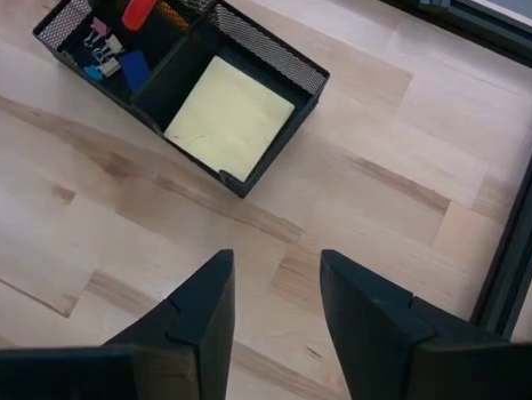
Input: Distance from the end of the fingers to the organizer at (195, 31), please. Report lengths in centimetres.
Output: Looks like 22.7 centimetres.
